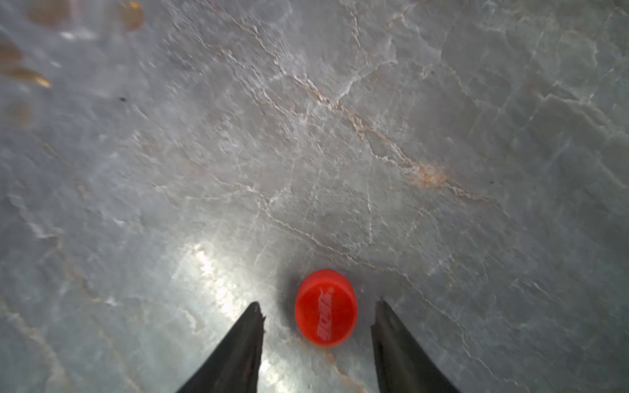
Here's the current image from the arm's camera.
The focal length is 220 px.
Guess how far the surface at <81, 286> is from the lens. Tell me briefly.

Roughly 115 mm from the viewpoint.

Let me know the depth of the surface at <176, 277>. Tell me briefly.

113 mm from the camera.

how far apart the surface at <176, 277> and the surface at <451, 254>
Tell me briefly.

Around 139 mm.

